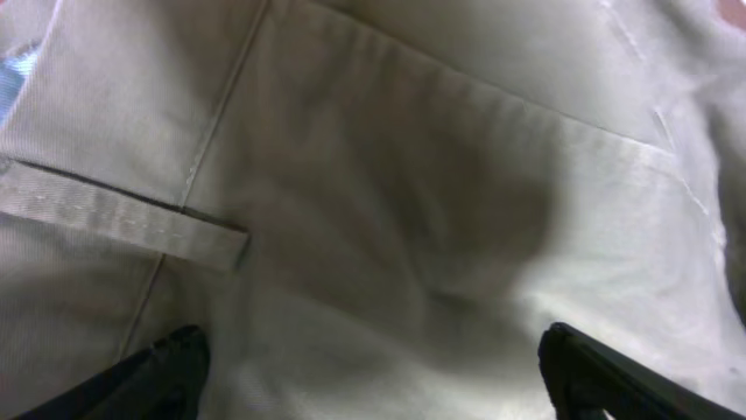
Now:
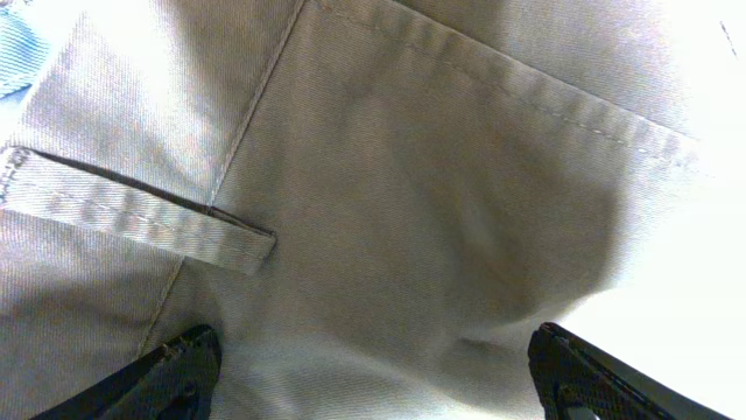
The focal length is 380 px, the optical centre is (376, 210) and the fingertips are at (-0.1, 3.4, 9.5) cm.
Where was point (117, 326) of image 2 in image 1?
[98, 326]
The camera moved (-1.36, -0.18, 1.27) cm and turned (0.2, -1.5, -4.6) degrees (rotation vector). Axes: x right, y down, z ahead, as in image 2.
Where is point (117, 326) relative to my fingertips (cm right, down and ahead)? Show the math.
In image 1: (98, 326)
Lens distortion: small
Corrected for the turn = (98, 326) rotated by (-0.2, 1.5, 4.6) degrees = (104, 303)
Shift in y = 303 − 326 = -23 px
Pixels from centre = 303 − 210 = 93 px
Depth = (focal length × move down − pixels from centre × move ahead) ÷ shift = (380 × (-0.18) − 93 × 1.27) ÷ (-23) = (-68.4 − 118.11) ÷ (-23) = -186.51 ÷ (-23) = 8.1 cm
Right of the camera = (x − centre x) × depth ÷ focal length = (117 − 376) × 8.1 ÷ 380 = -5.5 cm
Down from the camera = (y − centre y) × depth ÷ focal length = (326 − 210) × 8.1 ÷ 380 = 2.5 cm
Offset = (right, down, depth) − fingertips = (-5.5, 2.5, 8.1) − (-0.1, 3.4, 9.5) = (-5.4, -0.9, -1.4) cm
Between the fingers? no
